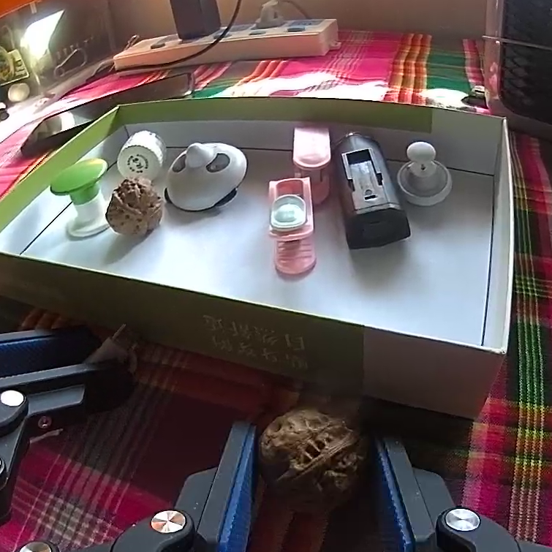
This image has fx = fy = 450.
- Can you estimate how wide the walnut near x=311, y=461 actually is? Use a full sentence.
- The estimated width of the walnut near x=311, y=461 is 26 mm.
- Roughly how far is the box near x=430, y=366 from the walnut near x=311, y=461 in the actual scene? Use a full sentence.
- The estimated distance from the walnut near x=311, y=461 to the box near x=430, y=366 is 41 mm.
